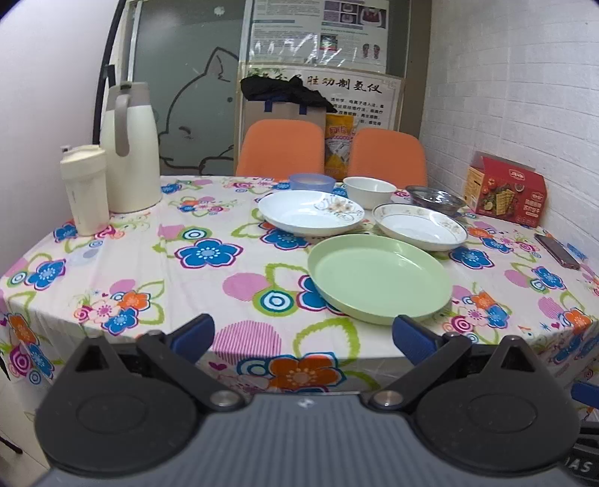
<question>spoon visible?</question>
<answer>No.</answer>
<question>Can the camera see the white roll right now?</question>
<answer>No.</answer>
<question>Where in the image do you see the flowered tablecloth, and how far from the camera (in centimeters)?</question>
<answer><210, 254>, 36.6 centimeters</answer>
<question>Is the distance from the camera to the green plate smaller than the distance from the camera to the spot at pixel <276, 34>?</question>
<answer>Yes.</answer>
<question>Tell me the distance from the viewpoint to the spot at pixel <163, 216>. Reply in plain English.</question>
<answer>It's about 46.7 centimeters away.</answer>
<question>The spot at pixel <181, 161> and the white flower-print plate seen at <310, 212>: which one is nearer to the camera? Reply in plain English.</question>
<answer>The white flower-print plate seen at <310, 212>, by the look of it.</answer>
